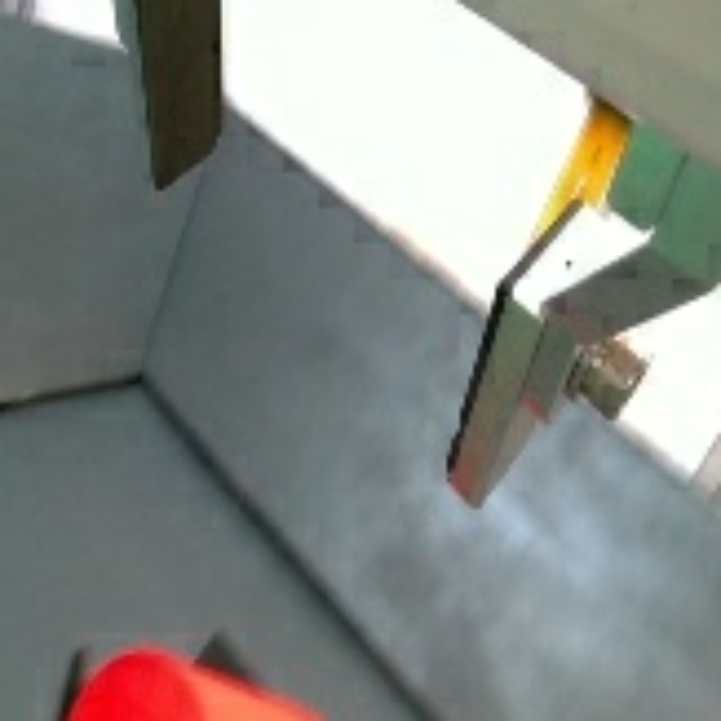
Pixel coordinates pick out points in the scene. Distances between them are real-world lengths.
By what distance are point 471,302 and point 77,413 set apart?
0.303 meters

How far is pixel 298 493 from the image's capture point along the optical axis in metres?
0.490

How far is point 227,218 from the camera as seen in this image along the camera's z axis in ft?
1.946

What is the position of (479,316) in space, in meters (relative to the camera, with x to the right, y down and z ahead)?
(0.088, -0.024, 0.542)

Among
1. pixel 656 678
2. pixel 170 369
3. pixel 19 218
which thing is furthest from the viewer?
pixel 170 369

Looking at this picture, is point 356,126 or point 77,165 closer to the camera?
point 77,165

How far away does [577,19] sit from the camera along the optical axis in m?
0.070

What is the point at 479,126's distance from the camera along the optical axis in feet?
2.060

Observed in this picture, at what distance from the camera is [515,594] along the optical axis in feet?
1.493

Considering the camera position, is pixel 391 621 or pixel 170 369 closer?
pixel 391 621

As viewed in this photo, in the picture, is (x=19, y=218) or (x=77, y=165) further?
(x=77, y=165)

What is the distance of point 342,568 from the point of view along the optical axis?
0.467m

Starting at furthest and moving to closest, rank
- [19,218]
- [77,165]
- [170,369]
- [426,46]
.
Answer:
1. [426,46]
2. [170,369]
3. [77,165]
4. [19,218]

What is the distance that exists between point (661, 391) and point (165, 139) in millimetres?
510

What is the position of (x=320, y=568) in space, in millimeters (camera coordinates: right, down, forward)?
(-27, 106, 468)

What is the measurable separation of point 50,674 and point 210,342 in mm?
259

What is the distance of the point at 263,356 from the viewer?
1.763 ft

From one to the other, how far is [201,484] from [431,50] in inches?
14.45

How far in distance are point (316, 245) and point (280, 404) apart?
0.112m

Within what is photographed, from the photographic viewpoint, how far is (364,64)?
689 mm

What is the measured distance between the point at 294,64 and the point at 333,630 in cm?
45.9

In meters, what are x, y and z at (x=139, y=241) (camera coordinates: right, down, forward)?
(-0.179, -0.073, 0.548)

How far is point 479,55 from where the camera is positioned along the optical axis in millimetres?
630
